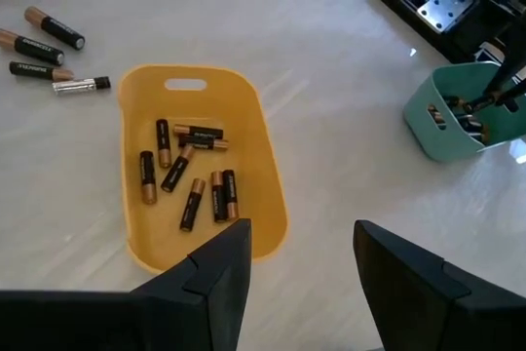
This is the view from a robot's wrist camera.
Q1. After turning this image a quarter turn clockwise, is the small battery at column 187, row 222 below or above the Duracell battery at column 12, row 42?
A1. below

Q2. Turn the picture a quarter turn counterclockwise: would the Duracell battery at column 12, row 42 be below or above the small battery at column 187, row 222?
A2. below

